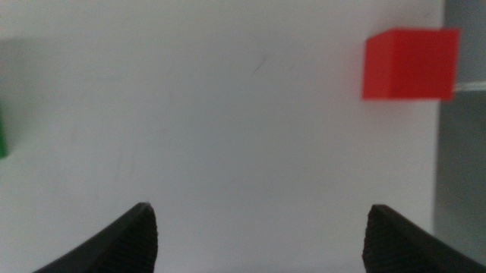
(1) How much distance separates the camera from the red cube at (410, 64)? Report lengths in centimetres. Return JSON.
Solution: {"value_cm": 25.2}
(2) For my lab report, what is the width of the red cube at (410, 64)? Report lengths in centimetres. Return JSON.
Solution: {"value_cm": 7.2}
